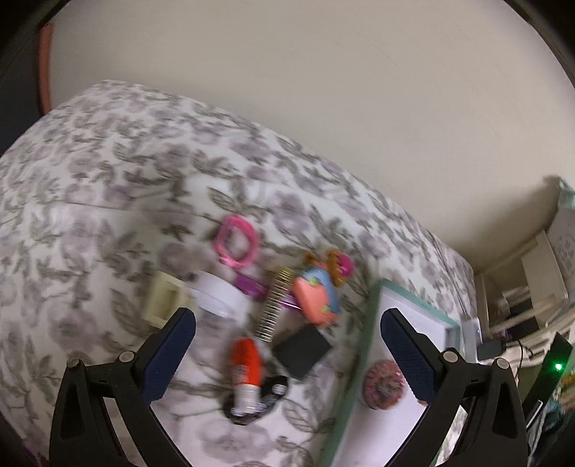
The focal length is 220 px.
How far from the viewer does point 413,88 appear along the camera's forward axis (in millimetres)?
280

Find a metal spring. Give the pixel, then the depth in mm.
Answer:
(274, 304), 221 mm

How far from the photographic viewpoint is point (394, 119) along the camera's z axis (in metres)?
0.340

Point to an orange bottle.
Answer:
[245,370]

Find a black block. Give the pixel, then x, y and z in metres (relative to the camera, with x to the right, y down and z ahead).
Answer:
(302, 350), at (0.016, 0.104, 0.204)

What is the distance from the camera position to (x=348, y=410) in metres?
0.189

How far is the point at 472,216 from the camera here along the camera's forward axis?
1.364ft

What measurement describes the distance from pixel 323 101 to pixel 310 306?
1.227ft

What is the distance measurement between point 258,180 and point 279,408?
0.309 metres

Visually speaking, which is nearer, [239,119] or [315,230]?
[315,230]

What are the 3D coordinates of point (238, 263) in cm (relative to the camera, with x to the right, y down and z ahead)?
(-5.4, 1.8, 24.4)

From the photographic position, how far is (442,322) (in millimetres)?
320

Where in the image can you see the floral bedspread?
[90,201]

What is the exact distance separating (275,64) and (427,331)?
0.572 metres

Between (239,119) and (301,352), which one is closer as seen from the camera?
(301,352)

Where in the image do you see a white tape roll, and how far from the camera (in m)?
(216,293), 0.187 m

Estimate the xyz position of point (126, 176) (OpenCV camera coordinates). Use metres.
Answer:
(-0.236, -0.103, 0.250)

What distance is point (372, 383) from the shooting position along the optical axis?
21.5 cm

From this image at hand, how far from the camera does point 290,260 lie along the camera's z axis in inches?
11.19

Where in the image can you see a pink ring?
(237, 241)

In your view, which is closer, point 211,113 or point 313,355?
point 313,355

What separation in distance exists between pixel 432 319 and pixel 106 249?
50.8 centimetres

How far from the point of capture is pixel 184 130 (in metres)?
0.334
